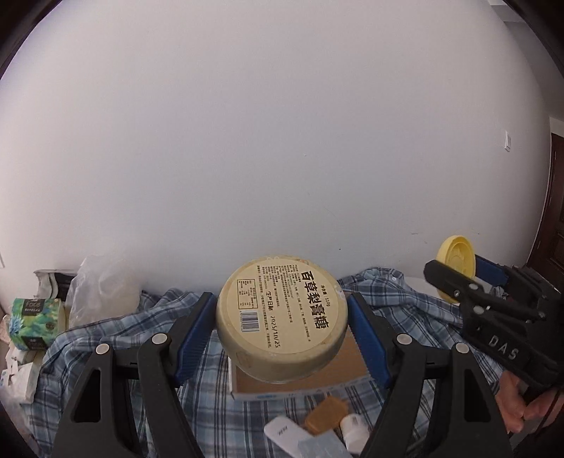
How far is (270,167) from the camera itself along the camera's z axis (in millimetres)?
393

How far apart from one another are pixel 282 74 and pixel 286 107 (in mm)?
73

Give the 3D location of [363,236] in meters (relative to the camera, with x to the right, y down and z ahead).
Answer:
(0.199, -0.002, 0.498)

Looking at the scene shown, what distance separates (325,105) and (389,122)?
171 millimetres

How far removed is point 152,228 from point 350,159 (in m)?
0.433

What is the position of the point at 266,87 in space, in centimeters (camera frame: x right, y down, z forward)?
(-2.8, -28.1, 33.4)

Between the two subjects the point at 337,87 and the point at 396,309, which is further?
the point at 396,309

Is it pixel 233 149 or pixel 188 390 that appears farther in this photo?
pixel 233 149

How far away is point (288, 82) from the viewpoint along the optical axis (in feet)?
1.113

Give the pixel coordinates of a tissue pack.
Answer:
(31, 322)

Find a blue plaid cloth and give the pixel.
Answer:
(105,338)

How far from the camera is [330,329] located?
3.44 inches

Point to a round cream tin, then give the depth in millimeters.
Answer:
(280,319), 91 millimeters

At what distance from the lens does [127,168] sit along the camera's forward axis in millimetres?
321

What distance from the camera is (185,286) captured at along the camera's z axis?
430 mm

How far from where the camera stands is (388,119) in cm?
40.8

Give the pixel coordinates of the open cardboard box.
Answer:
(304,382)

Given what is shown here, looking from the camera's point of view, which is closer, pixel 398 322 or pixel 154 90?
pixel 154 90

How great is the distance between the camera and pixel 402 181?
0.475 meters

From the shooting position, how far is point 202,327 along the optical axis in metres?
0.085

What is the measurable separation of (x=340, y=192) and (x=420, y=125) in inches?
12.46
